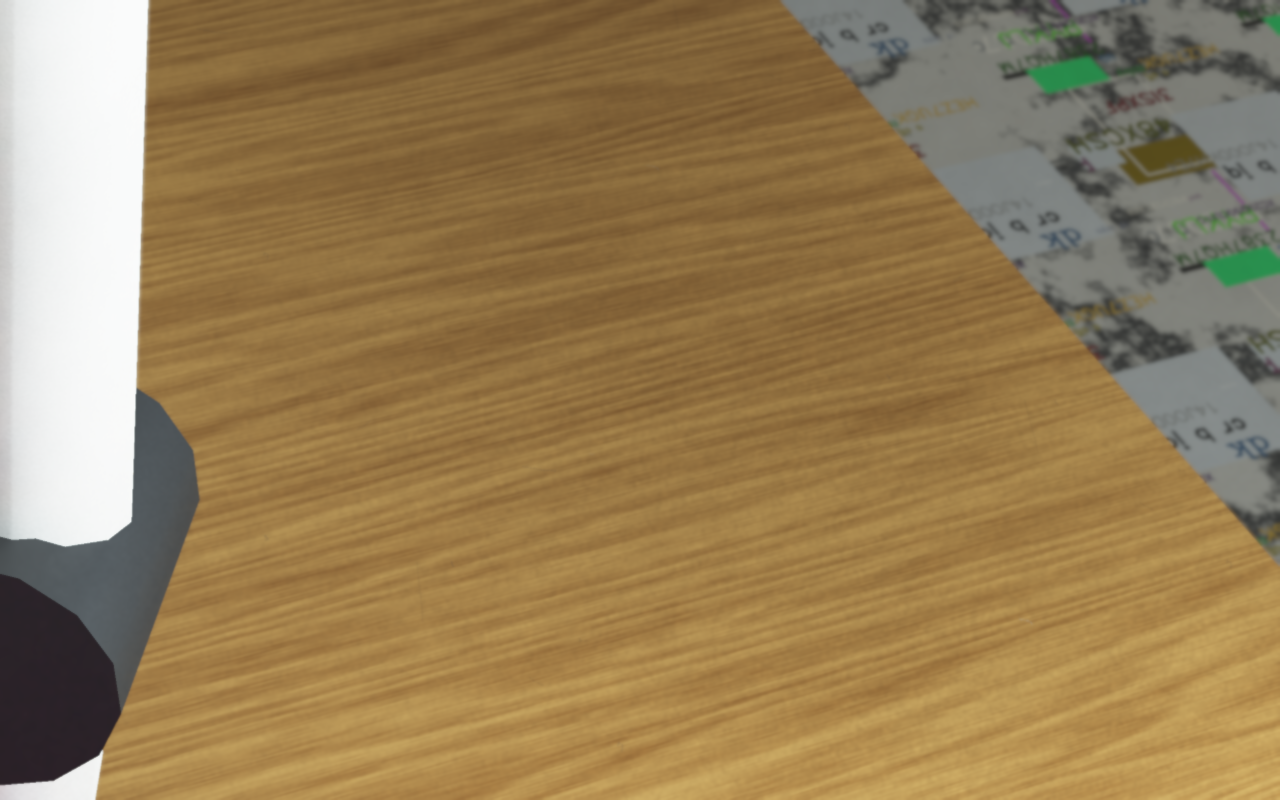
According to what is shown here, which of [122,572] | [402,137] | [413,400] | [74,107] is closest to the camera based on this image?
[74,107]

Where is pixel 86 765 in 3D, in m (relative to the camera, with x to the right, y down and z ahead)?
(-0.123, 0.081, 0.948)

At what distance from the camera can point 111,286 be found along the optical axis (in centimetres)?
85.5

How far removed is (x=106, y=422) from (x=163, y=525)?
5.0 centimetres

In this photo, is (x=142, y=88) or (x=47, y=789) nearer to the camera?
(x=142, y=88)

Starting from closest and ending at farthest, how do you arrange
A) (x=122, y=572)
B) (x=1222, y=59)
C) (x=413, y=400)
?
(x=122, y=572) < (x=413, y=400) < (x=1222, y=59)

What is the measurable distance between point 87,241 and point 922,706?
45.0 centimetres

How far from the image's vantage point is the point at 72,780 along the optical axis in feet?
3.10

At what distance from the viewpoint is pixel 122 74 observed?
823 millimetres

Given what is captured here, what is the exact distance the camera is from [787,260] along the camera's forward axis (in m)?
1.37

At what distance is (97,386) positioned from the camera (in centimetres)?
86.9

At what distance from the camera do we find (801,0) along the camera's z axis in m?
2.80

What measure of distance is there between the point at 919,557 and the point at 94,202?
0.49 metres

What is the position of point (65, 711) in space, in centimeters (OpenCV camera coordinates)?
(-12.1, 6.6, 90.0)

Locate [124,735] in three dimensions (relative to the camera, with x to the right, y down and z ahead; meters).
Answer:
(-0.140, 0.091, 1.162)

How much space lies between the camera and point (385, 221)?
134.6 centimetres

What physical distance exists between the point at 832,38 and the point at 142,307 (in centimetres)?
152.1

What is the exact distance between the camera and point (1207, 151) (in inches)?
108.80

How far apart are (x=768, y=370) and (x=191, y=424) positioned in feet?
0.61

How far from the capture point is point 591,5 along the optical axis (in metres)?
1.45

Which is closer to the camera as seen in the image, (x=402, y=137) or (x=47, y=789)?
(x=47, y=789)

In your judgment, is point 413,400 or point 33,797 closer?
point 33,797

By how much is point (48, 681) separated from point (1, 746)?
0.079 ft
